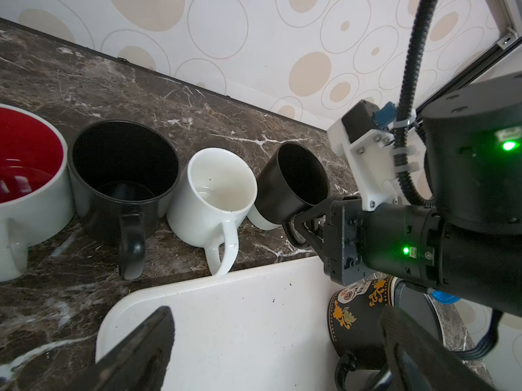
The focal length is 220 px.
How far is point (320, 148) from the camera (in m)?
0.579
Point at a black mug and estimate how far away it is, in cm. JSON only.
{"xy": [124, 163], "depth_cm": 23.5}
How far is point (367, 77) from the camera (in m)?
0.568
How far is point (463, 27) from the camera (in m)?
0.513
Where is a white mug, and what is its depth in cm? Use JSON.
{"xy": [217, 188], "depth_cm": 31.6}
